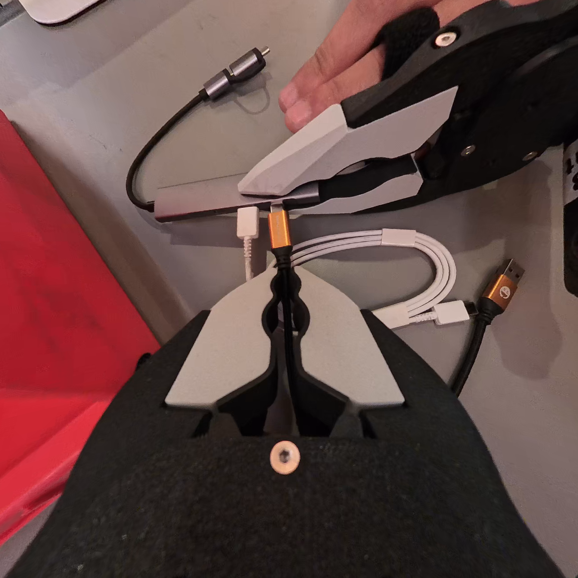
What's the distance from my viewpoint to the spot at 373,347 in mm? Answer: 79 mm
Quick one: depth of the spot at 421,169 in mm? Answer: 137 mm
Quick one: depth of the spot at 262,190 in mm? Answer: 129 mm
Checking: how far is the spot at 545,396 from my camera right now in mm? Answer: 133 mm
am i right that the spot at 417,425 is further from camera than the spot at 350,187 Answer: no
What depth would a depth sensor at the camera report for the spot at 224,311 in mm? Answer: 94 mm
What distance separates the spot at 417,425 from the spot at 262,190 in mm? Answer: 120 mm
